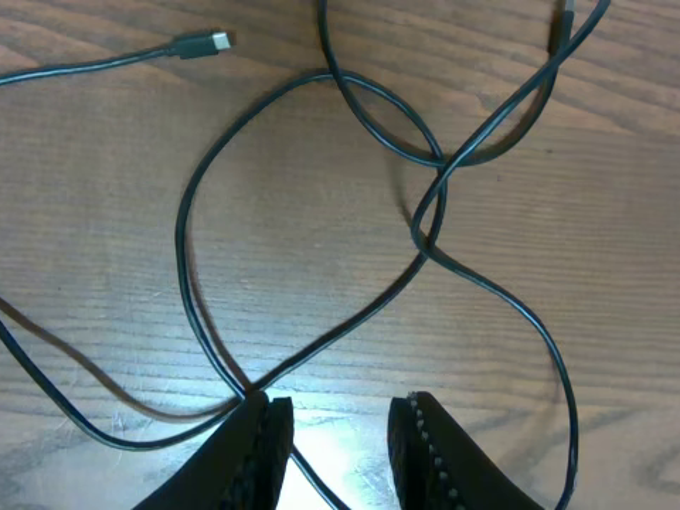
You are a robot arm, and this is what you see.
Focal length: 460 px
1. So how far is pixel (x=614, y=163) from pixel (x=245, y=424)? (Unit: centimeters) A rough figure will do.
30 centimeters
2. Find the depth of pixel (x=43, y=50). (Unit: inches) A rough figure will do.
9 inches
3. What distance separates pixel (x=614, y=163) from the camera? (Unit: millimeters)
291 millimeters
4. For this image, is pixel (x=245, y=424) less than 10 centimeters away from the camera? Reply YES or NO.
YES
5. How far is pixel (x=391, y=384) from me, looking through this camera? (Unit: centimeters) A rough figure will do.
27 centimeters
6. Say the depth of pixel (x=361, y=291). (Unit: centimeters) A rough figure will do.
27 centimeters
